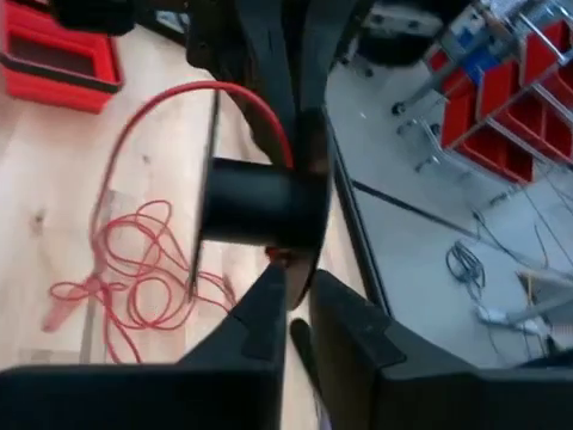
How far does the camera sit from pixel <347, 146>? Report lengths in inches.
About 102.0 inches
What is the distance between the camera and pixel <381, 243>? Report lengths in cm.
About 216.2 centimeters
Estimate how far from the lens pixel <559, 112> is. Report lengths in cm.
About 288.5 centimeters
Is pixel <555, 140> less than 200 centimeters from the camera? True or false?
False
